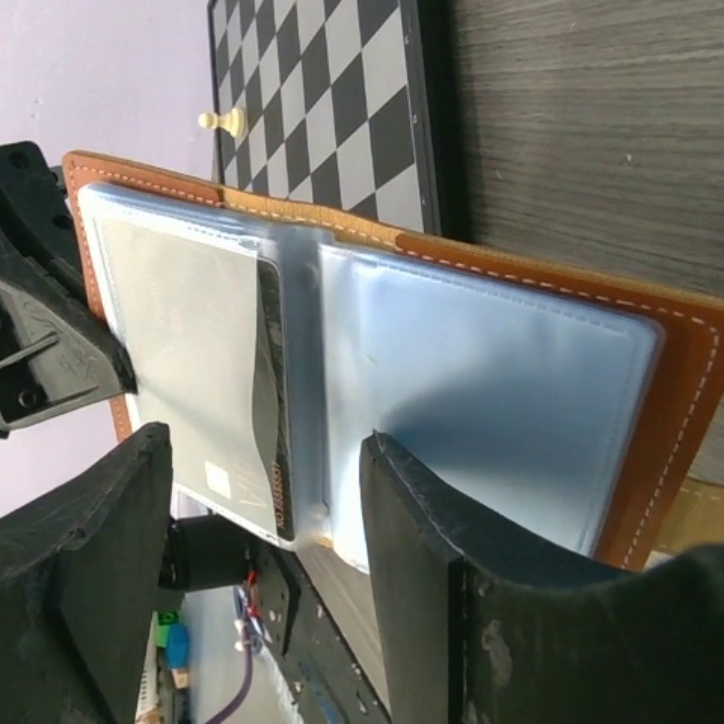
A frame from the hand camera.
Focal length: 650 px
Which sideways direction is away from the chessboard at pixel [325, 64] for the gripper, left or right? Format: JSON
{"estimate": "left"}
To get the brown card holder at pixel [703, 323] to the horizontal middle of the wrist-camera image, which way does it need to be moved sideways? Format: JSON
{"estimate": "left"}
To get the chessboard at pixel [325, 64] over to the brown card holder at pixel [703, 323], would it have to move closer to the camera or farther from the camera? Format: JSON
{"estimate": "closer"}
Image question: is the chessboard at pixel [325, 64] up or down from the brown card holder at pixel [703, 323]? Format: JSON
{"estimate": "up"}
